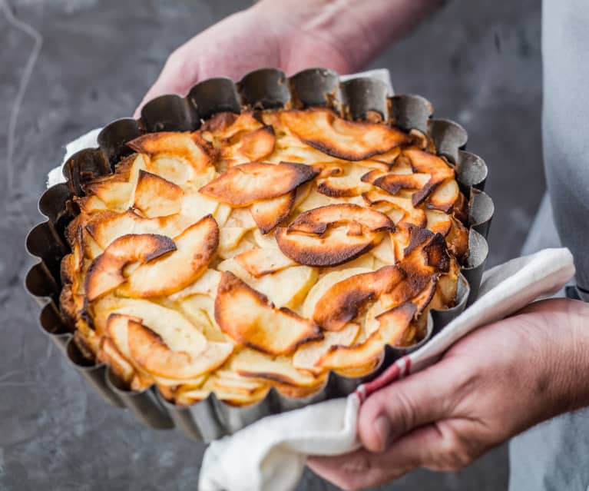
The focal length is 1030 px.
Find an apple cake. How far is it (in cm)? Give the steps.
Pixel: (263, 253)
Edges: (60, 299), (465, 210)
Span in pixels = √((465 - 60)² + (299 - 210)²) = 415 px
Actual span ≈ 20.6 cm
Distance = focal length × actual span / span in pixels = 1030 × 20.6 / 415 = 51.1 cm
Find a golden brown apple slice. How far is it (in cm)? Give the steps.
Pixel: (342, 134)
Edges: (282, 121), (405, 142)
Span in pixels = √((405 - 282)² + (142 - 121)²) = 125 px
Actual span ≈ 6.9 cm
Distance = focal length × actual span / span in pixels = 1030 × 6.9 / 125 = 56.9 cm
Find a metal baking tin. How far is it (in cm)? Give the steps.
Pixel: (190, 118)
Edges: (41, 326), (451, 122)
Span in pixels = √((451 - 41)² + (326 - 122)²) = 458 px
Actual span ≈ 24.6 cm
Distance = focal length × actual span / span in pixels = 1030 × 24.6 / 458 = 55.3 cm
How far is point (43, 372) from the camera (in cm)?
60.8
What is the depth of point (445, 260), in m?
0.507
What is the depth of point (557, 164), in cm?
59.2
